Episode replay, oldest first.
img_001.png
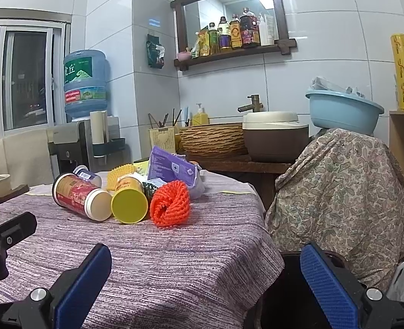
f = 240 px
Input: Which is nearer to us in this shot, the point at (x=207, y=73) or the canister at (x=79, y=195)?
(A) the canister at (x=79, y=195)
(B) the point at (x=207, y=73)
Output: A
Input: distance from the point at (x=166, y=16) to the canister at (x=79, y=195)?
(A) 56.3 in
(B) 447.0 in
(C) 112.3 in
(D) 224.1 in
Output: A
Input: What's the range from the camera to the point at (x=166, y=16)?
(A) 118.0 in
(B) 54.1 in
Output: B
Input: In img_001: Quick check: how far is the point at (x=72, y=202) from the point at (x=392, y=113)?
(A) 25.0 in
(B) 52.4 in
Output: B
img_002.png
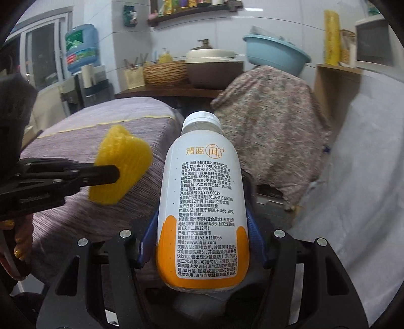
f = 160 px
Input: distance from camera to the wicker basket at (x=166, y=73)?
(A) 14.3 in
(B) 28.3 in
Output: B
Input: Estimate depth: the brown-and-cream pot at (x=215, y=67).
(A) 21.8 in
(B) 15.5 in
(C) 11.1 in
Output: A
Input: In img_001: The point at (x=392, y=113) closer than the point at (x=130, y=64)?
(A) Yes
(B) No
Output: A
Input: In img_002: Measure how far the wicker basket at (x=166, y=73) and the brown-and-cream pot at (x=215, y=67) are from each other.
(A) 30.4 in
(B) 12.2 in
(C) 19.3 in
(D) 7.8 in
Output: B
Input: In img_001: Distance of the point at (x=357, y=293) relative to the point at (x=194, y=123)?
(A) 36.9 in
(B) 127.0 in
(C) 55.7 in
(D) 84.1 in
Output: C
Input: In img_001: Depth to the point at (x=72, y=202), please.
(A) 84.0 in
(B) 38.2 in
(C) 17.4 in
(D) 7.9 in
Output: C
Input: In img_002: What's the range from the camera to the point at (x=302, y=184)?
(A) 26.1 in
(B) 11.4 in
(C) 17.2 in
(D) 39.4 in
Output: A
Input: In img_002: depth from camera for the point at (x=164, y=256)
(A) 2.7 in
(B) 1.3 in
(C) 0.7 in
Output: A
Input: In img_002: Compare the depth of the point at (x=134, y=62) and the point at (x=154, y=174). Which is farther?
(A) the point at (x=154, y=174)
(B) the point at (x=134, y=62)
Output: B
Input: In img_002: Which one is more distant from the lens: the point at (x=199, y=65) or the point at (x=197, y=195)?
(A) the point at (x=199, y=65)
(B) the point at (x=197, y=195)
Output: A
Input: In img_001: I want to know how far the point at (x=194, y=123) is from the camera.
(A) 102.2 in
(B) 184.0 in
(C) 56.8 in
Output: C
